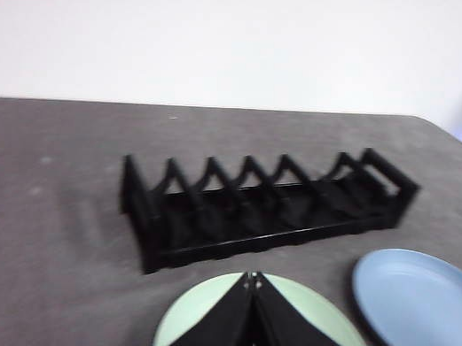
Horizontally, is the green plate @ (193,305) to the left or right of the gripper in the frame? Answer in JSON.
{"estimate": "left"}

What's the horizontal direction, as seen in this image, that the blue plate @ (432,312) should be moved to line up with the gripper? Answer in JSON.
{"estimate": "left"}

